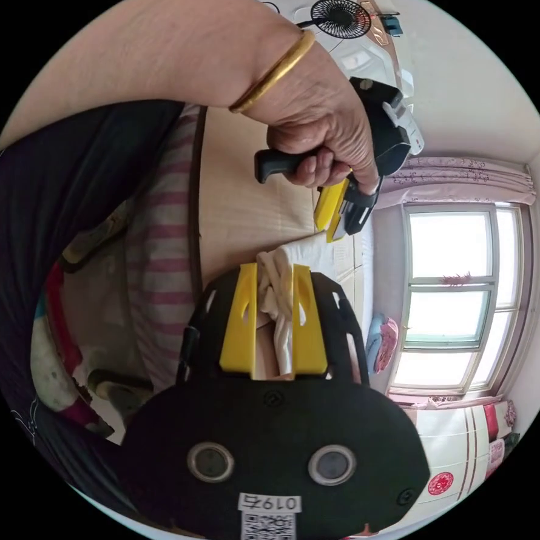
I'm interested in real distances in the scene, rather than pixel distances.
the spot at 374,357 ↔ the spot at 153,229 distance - 248.7 cm.
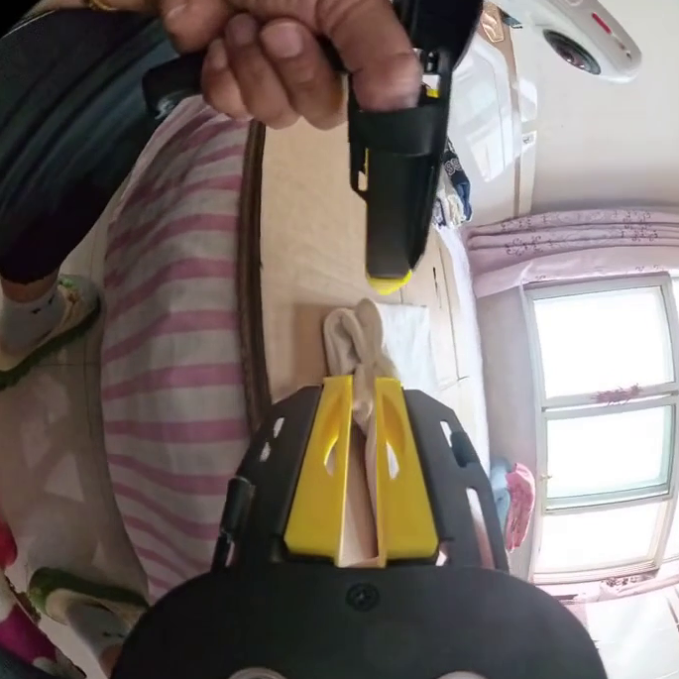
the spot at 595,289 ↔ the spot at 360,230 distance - 318.2 cm.
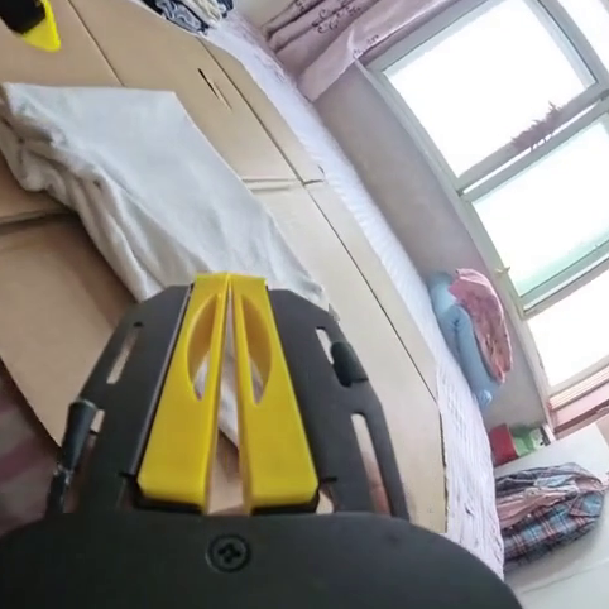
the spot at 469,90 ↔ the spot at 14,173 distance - 317.4 cm.
